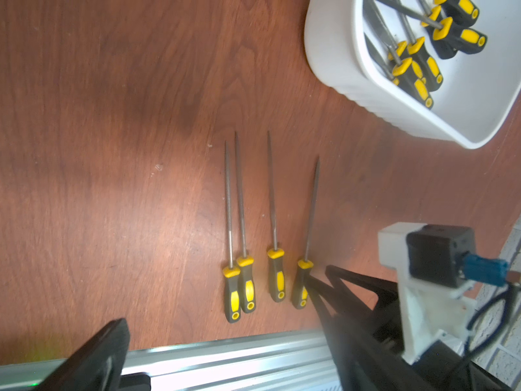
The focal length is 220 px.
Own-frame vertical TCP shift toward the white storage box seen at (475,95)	up
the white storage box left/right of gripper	right
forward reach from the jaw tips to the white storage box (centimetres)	21.2
